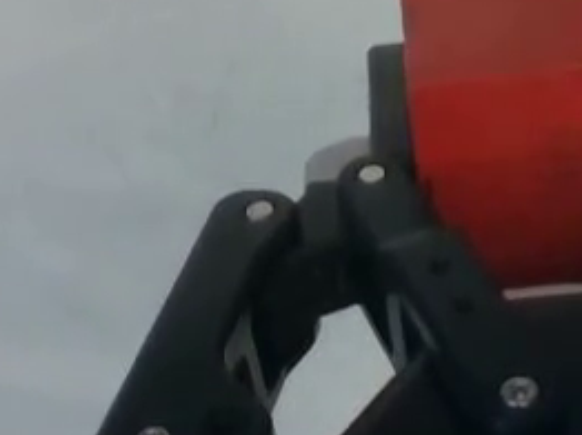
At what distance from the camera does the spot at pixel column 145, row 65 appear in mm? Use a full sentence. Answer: The distance from the camera to the spot at pixel column 145, row 65 is 553 millimeters.
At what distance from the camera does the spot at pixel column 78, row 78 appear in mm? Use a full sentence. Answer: The distance from the camera to the spot at pixel column 78, row 78 is 557 millimeters.
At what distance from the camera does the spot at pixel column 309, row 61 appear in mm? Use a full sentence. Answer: The distance from the camera to the spot at pixel column 309, row 61 is 550 millimeters.
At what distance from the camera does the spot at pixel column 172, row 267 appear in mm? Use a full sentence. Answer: The distance from the camera to the spot at pixel column 172, row 267 is 620 millimeters.
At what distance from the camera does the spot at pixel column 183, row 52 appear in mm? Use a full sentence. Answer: The distance from the camera to the spot at pixel column 183, row 52 is 548 millimeters.
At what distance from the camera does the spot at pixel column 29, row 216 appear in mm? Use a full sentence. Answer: The distance from the camera to the spot at pixel column 29, row 216 is 601 millimeters.
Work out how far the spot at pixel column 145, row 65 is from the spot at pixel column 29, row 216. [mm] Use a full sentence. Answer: A straight line from the spot at pixel column 145, row 65 to the spot at pixel column 29, row 216 would be 96 millimeters long.
